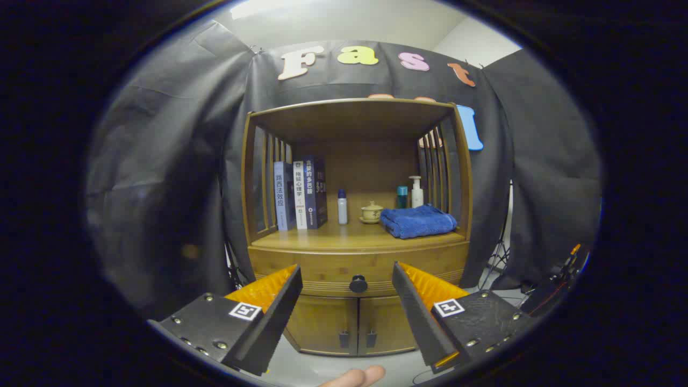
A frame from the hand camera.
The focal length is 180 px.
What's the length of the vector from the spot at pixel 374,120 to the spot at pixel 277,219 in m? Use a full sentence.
Measured point to point, the spot at pixel 374,120 and the spot at pixel 277,219 are 0.461 m apart.
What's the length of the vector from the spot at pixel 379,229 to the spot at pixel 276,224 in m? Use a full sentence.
Measured point to point, the spot at pixel 379,229 and the spot at pixel 276,224 are 0.329 m apart.
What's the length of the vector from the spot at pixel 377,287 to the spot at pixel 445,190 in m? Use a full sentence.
Measured point to point, the spot at pixel 377,287 and the spot at pixel 445,190 are 0.387 m apart.
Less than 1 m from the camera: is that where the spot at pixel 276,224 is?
yes
